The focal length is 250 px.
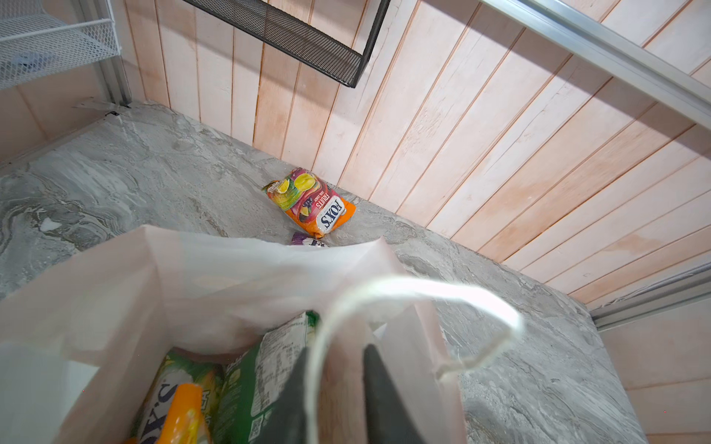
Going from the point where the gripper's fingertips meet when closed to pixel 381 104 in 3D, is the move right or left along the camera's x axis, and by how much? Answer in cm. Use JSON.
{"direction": "right", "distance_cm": 7.7}

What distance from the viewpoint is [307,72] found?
42.9 cm

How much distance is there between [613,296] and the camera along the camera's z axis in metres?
0.57

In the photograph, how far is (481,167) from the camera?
462 millimetres

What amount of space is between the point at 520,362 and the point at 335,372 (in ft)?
1.51

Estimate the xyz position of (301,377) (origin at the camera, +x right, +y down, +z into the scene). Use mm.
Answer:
(-11, 45, 74)

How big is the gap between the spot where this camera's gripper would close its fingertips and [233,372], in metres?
0.19

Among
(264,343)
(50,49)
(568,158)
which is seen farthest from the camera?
(568,158)

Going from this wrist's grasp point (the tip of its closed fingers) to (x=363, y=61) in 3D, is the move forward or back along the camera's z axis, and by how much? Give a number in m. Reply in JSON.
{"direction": "forward", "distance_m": 0.162}

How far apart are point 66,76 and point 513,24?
71.3 centimetres

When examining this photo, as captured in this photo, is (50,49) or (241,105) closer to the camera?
(50,49)

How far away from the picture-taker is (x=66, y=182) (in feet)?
1.21

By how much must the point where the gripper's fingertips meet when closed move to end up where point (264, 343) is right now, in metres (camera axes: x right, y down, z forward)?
(-0.064, 0.054, 0.125)

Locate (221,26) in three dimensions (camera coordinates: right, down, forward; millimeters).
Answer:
(-193, -299, 413)

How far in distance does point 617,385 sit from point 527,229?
1.066ft

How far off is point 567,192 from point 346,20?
18.82 inches

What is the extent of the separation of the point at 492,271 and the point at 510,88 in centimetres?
36.3

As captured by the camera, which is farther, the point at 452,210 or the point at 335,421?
the point at 452,210

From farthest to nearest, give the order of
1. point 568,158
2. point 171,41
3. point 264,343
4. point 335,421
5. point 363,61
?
point 171,41 → point 568,158 → point 363,61 → point 264,343 → point 335,421

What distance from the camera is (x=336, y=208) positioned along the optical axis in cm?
47.8

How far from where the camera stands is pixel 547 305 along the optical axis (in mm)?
556

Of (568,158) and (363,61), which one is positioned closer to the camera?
(363,61)

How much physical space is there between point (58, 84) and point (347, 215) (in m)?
0.54

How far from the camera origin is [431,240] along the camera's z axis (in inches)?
21.85

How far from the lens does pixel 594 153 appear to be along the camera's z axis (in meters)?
0.40

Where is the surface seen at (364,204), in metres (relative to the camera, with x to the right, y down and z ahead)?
(0.060, -0.028, 0.553)

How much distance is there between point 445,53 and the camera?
368mm
